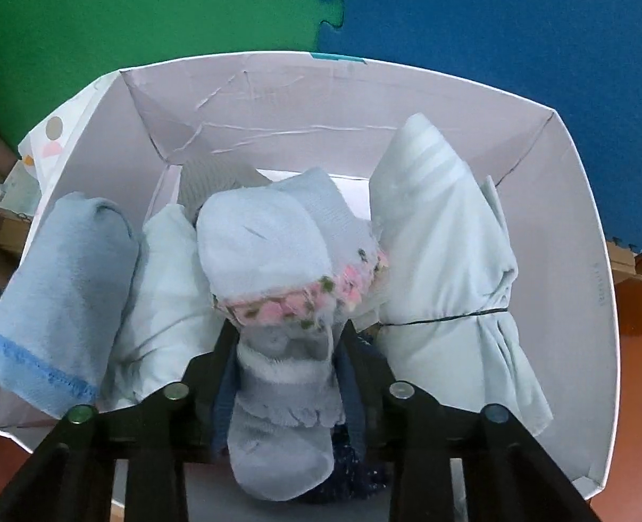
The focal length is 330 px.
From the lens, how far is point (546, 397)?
0.514 feet

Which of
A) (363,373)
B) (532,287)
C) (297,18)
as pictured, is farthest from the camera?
(297,18)

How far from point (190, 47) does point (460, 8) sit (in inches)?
12.33

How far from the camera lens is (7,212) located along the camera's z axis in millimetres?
427

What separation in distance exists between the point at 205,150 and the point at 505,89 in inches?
14.15

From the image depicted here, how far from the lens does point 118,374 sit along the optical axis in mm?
121

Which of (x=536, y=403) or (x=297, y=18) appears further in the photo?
(x=297, y=18)

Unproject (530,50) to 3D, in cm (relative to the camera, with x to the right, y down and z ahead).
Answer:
(25.0, -23.2, 26.2)

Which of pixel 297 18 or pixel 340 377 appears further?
pixel 297 18

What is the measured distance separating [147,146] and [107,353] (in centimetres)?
17.4

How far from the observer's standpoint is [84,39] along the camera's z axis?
272 millimetres

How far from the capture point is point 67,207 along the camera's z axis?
0.353ft

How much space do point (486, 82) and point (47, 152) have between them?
0.562m

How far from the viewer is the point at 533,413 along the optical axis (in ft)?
0.320

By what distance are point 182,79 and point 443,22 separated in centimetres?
27.5

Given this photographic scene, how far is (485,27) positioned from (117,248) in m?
0.386

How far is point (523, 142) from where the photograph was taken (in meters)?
0.203

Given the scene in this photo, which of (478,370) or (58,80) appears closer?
(478,370)

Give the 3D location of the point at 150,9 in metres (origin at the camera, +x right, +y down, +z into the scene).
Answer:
(-0.189, -0.290, 0.256)

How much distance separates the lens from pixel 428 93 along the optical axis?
180 mm

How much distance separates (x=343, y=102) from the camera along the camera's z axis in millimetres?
195

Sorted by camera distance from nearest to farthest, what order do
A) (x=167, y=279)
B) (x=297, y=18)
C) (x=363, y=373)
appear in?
1. (x=363, y=373)
2. (x=167, y=279)
3. (x=297, y=18)

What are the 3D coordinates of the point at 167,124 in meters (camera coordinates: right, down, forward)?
(-0.113, -0.102, 0.212)
